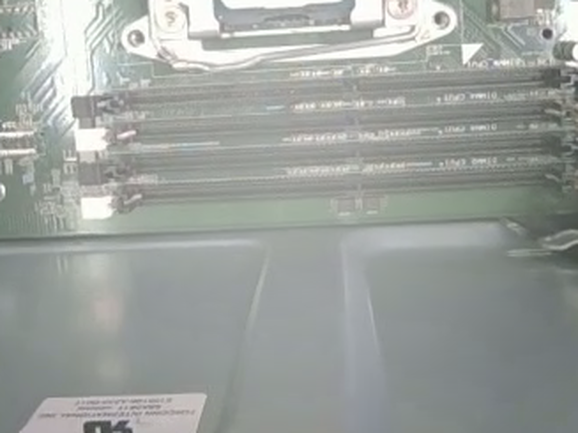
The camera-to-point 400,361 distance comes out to 0.141 m.
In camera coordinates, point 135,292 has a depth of 0.185 m.
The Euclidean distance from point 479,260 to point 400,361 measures 0.067 m.
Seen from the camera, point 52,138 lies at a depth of 0.225 m.
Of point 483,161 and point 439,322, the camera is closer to point 439,322.
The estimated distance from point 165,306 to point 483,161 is 0.107 m.
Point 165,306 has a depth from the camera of 0.174 m.
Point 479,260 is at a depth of 0.198 m.
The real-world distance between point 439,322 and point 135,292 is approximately 0.078 m.
